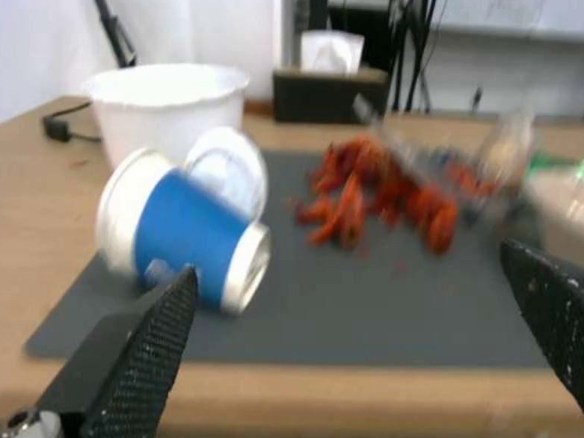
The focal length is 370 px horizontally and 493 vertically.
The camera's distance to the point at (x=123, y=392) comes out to 8 centimetres.
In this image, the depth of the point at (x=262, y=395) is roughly 25 centimetres.
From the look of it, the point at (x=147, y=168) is 32 centimetres from the camera.
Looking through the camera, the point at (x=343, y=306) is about 32 centimetres away.
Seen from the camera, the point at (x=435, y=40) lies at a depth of 258 centimetres.
